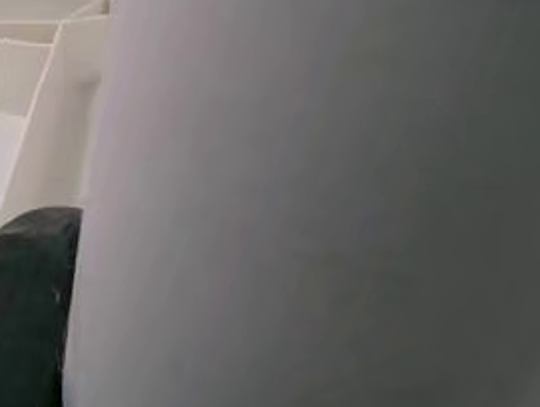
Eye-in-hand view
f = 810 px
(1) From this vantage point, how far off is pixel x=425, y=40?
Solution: About 49 mm.
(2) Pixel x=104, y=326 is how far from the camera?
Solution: About 55 mm.
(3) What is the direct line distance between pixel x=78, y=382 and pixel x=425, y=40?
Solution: About 34 mm.
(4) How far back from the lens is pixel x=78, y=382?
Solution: About 58 mm.
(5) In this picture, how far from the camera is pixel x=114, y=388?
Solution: About 55 mm.
